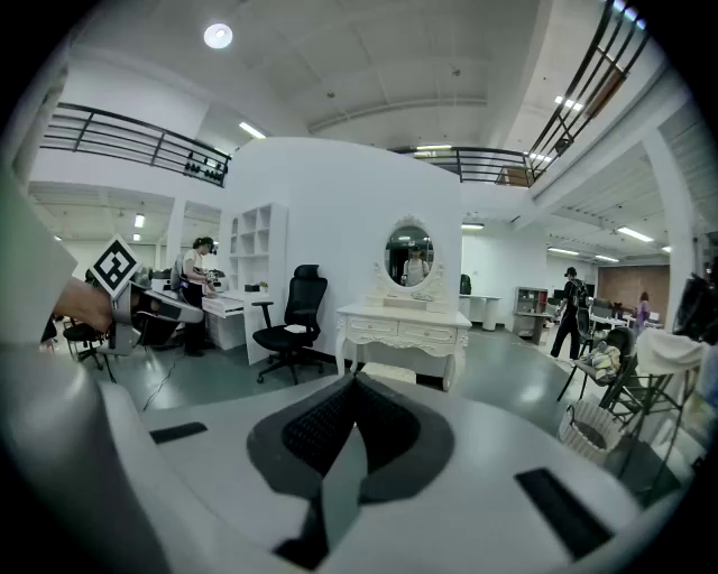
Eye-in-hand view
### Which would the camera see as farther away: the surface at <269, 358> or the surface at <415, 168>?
The surface at <269, 358>.

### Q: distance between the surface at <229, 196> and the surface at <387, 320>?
11.4 ft.

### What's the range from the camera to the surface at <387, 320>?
3.9 ft.

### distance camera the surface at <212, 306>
4.8 ft.

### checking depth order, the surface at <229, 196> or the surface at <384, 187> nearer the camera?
The surface at <384, 187>.

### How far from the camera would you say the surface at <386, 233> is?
5.0 ft.

